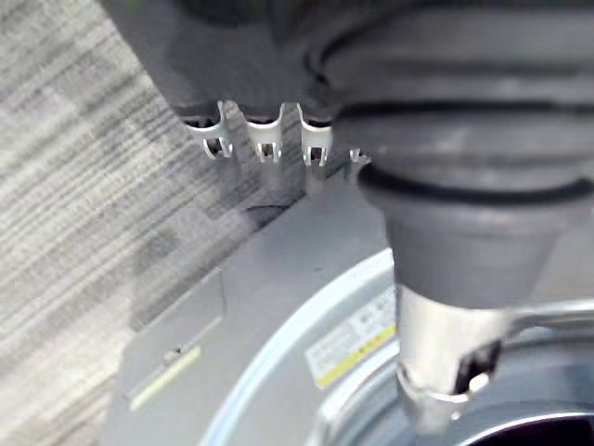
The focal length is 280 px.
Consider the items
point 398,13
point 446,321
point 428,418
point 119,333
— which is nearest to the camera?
point 398,13

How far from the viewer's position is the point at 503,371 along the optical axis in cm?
13.3

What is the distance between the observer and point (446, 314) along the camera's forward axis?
0.203 feet

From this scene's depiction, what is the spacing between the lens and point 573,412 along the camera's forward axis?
0.124 metres

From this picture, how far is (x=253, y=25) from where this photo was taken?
2.72 inches

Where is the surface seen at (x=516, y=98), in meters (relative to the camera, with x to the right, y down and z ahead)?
(0.030, -0.019, 0.039)

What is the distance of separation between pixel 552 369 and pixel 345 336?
3.82 inches

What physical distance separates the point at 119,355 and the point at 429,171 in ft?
1.799

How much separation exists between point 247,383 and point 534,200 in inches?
7.18

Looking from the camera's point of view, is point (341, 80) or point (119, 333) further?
point (119, 333)

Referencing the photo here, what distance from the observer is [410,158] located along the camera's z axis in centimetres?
4.9

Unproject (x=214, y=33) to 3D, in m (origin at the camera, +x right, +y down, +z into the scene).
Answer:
(-0.025, -0.055, 0.078)

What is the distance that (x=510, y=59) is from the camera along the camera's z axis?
1.32 inches

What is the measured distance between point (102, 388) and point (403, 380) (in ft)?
1.865

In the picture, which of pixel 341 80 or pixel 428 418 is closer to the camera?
pixel 341 80

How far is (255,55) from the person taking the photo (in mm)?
79

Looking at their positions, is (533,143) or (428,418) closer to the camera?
(533,143)

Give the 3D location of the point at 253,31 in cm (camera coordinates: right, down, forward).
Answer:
(-1.3, -5.1, 7.0)

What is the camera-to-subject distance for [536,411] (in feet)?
0.428

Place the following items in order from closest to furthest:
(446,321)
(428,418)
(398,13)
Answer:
(398,13), (446,321), (428,418)

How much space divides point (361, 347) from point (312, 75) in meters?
0.136

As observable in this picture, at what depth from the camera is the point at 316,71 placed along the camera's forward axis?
71mm
